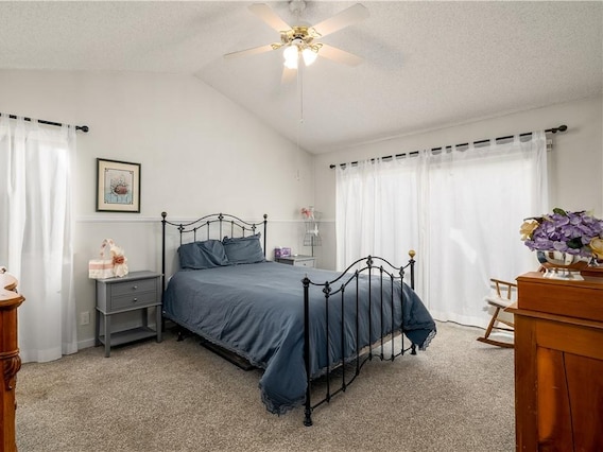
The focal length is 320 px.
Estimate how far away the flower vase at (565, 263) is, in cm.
136.6
